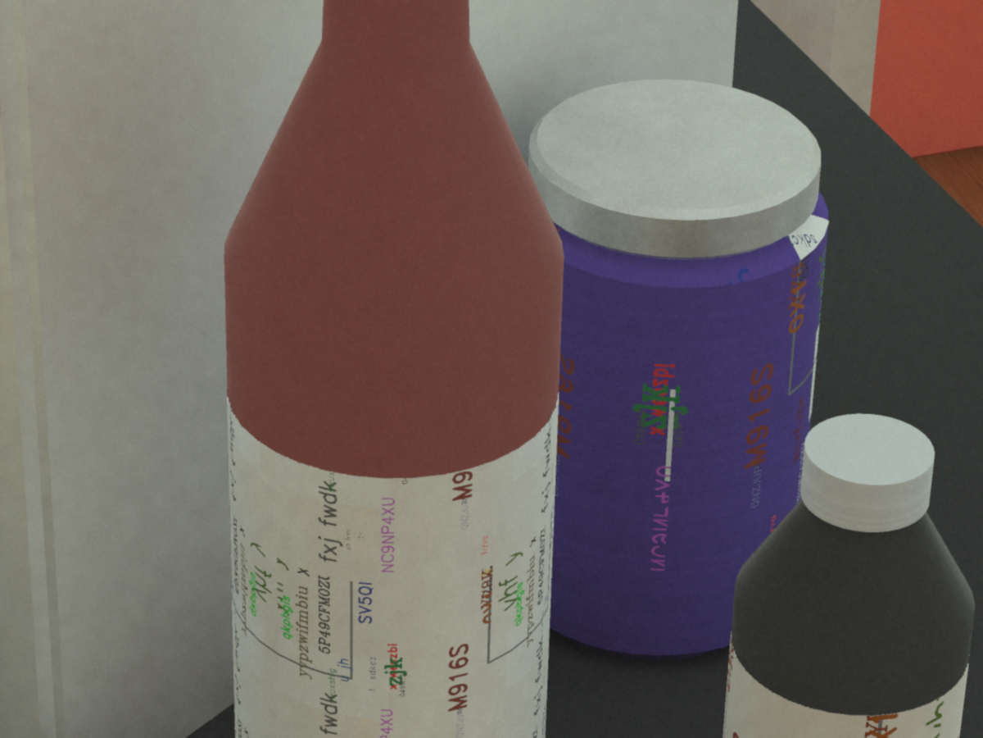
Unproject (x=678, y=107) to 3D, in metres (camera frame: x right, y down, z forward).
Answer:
(0.051, -0.071, 0.878)

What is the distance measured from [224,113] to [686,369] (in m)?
0.144

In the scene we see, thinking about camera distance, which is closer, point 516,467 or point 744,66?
point 516,467

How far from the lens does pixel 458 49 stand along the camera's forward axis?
68.8 cm

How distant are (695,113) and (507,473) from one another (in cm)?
18.5

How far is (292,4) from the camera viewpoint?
79.8 cm

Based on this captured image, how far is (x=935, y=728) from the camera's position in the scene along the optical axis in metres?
0.764

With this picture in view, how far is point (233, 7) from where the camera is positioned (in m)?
0.779

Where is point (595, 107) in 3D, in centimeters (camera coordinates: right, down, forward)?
(2.8, -7.1, 87.6)

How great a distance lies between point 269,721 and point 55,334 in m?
0.104

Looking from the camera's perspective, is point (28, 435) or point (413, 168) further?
point (28, 435)

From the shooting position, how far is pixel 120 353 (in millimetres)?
790

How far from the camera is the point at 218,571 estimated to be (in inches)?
33.73

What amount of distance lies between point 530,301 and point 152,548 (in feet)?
0.551

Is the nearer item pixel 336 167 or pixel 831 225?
pixel 336 167

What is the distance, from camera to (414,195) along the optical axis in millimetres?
688

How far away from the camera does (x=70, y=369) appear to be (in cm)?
77.6
